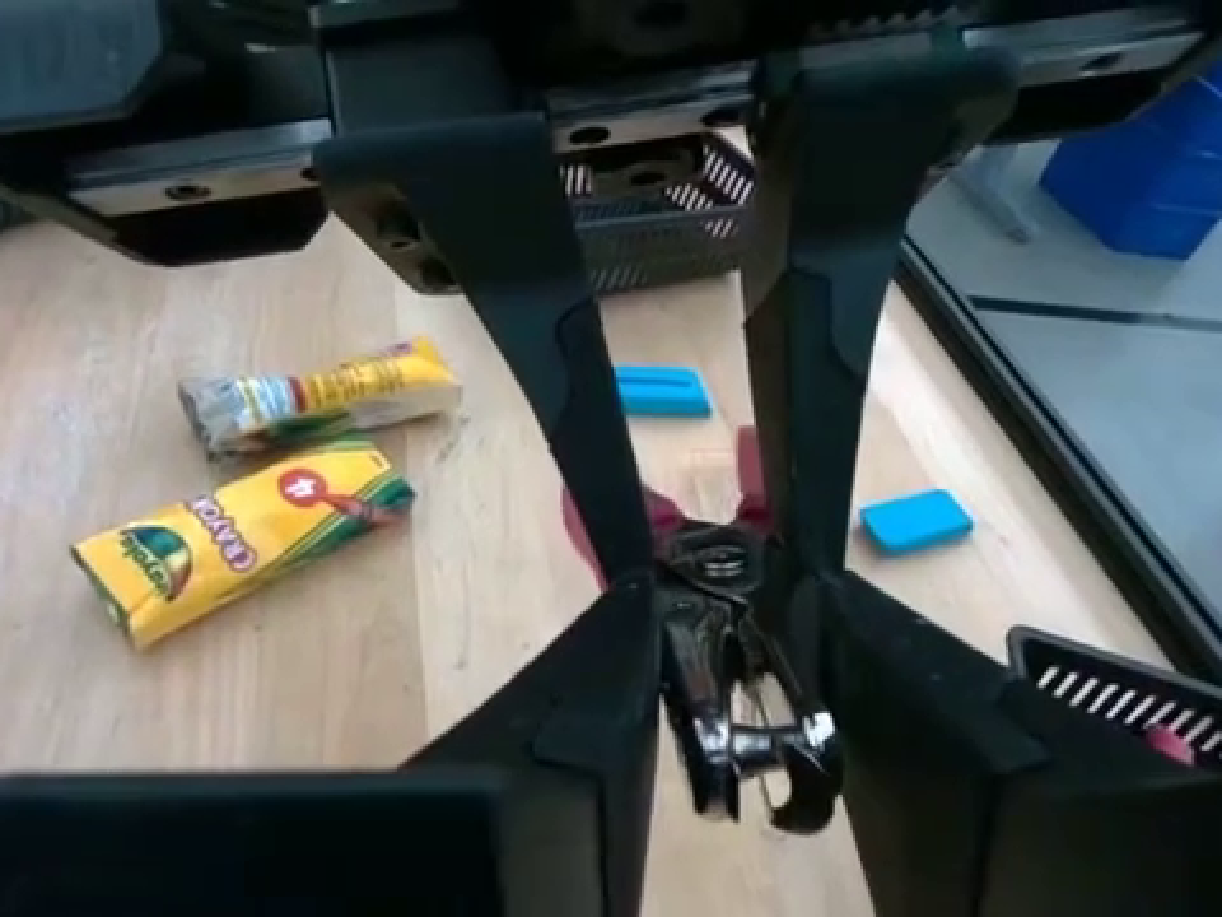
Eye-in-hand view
If you cut the picture in two and binned the half with the blue eraser at <920, 520>, which half, right or left, did you bin?
Answer:
Right.
Starting at the middle of the photo, does the path to the yellow-and-green crayon box at <189, 556> head towards or away from the right border?
Answer:
Away from.
